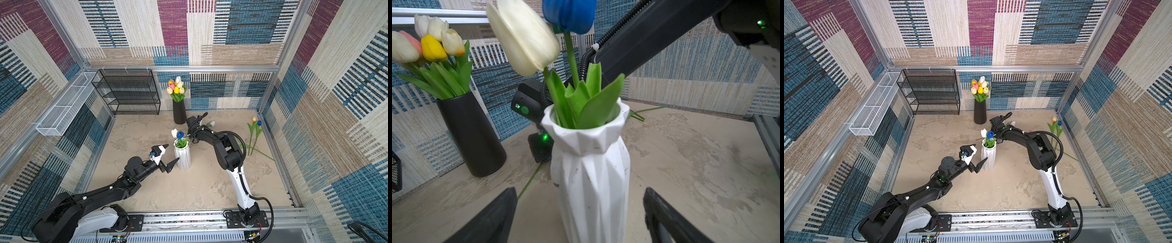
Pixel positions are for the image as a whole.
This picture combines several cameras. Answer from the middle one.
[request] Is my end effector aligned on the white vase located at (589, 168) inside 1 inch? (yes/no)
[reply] yes
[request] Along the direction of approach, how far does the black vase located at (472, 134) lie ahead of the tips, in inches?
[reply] 8.9 inches
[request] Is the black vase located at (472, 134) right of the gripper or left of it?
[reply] left
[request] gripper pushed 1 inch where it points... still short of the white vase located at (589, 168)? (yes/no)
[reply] no
